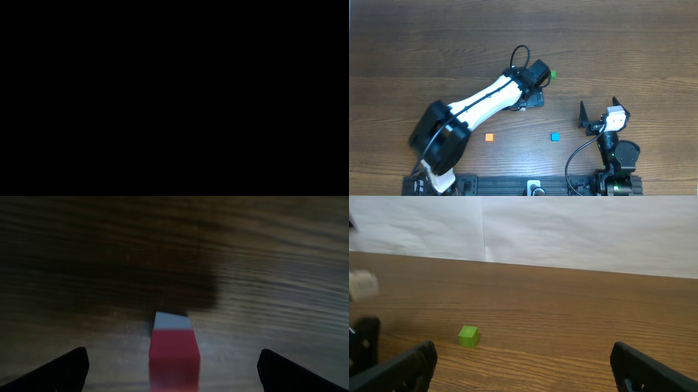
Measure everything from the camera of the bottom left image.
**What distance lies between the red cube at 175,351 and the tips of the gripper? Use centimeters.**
1.2cm

